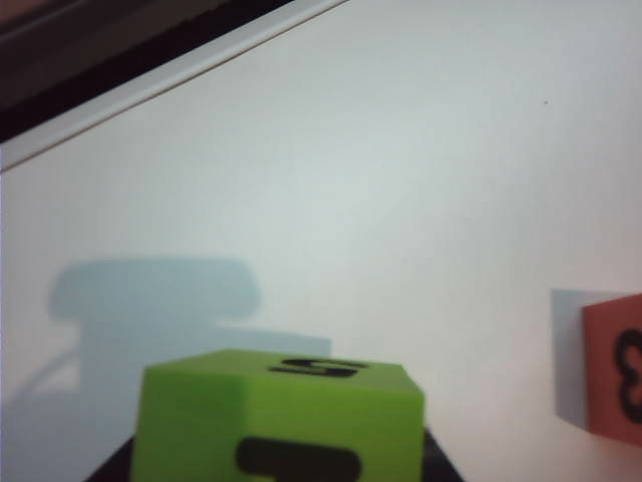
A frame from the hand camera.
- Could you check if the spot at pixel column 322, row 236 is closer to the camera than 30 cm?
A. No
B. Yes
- B
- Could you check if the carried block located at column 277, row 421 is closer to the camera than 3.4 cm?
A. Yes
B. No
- B
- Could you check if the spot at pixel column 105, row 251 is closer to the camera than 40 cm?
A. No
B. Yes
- B
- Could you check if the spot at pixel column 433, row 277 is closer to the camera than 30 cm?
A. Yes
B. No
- A
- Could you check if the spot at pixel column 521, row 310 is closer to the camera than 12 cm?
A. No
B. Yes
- A
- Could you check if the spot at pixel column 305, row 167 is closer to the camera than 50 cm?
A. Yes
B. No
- A
